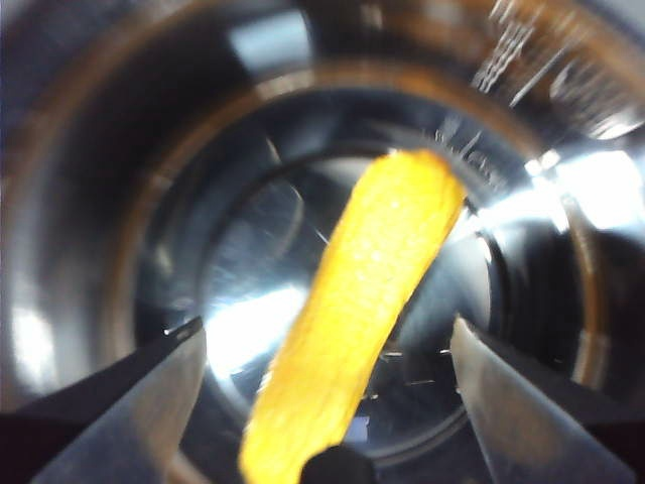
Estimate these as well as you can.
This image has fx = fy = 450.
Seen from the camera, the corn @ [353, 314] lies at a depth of 15 cm.
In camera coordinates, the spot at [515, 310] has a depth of 19 cm.
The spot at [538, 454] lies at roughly 9 cm from the camera.
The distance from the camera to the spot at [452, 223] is 16 cm.
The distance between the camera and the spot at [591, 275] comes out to 17 cm.
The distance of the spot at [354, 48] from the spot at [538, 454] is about 14 cm.
